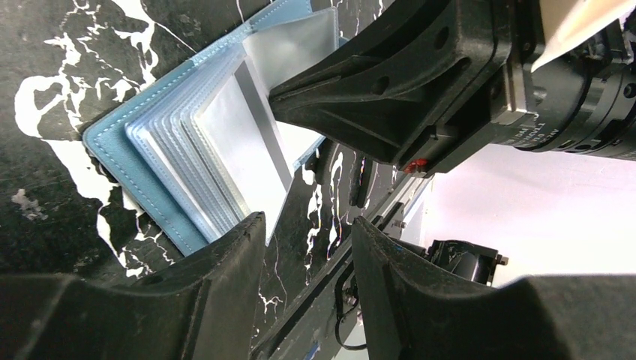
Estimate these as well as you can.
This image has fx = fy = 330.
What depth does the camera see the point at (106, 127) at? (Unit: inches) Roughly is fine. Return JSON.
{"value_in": 5}
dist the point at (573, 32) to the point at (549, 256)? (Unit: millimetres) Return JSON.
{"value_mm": 649}
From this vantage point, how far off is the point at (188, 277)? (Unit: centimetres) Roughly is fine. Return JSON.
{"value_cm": 8}
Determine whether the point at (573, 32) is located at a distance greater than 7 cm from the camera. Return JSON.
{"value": true}
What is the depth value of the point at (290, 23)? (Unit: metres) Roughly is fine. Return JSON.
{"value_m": 0.19}
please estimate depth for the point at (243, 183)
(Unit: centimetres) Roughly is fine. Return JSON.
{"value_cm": 16}
